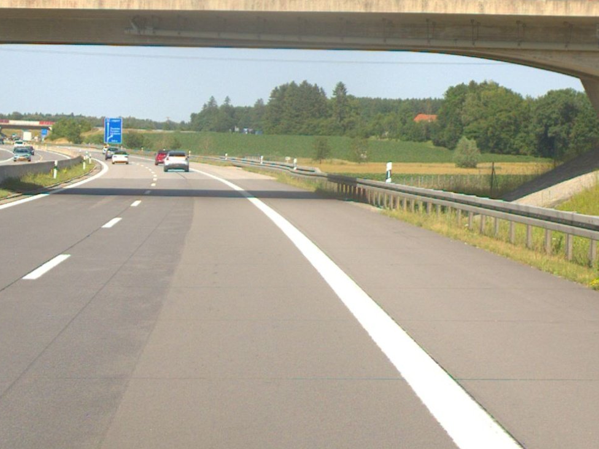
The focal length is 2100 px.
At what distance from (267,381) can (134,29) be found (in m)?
56.9

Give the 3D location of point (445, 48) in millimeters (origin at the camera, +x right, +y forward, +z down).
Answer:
(4859, 69833, -5823)

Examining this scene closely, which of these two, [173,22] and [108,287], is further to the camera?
[173,22]

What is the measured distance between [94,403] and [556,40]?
5047cm

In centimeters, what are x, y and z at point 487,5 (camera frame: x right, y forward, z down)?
(549, 6137, -634)

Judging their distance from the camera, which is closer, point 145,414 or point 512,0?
point 145,414

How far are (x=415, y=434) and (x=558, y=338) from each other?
603 centimetres

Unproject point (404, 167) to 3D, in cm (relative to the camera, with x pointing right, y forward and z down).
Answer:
(292, 5842, -156)

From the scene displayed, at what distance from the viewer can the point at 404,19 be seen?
65.1 m

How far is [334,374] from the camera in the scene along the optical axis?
14.5 metres

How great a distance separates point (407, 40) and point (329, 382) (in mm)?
50896

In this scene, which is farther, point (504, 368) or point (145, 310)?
point (145, 310)

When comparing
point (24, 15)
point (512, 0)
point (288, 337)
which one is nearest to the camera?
point (288, 337)

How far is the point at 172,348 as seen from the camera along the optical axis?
1636 cm

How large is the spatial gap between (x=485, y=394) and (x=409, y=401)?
30.2 inches

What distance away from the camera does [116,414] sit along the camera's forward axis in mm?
12404

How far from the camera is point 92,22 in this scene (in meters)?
71.0

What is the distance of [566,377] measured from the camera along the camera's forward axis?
14.4 metres

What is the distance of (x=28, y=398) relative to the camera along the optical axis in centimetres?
1299

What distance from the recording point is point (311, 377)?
14.3 m

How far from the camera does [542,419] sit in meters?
12.1

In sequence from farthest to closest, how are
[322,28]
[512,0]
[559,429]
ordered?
1. [322,28]
2. [512,0]
3. [559,429]

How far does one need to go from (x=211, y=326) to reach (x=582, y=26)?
44827 millimetres
